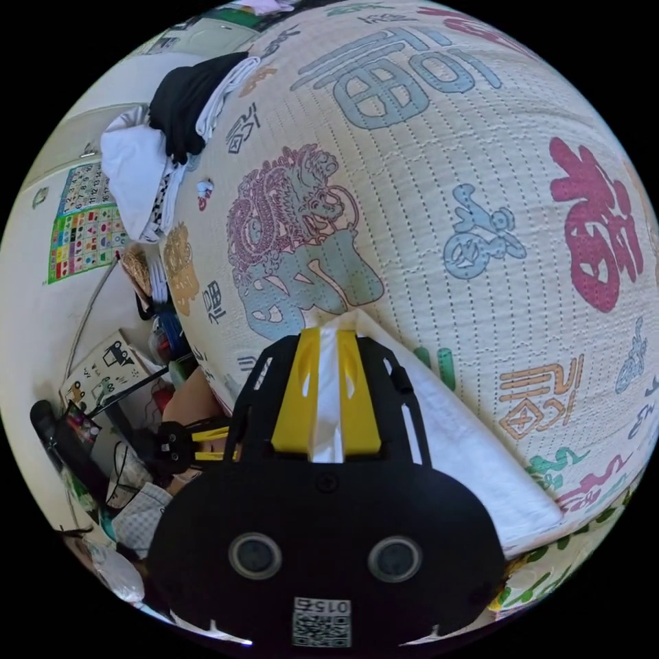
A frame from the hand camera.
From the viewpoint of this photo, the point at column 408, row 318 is 0.128 m away.
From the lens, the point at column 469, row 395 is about 0.118 m away.
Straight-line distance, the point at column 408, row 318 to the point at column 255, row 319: 0.167 m.
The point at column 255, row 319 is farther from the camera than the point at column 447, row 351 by 0.095 m.
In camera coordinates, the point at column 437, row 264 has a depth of 0.106 m.
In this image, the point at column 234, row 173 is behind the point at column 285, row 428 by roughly 0.098 m.
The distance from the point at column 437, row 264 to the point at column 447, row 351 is 0.059 m.
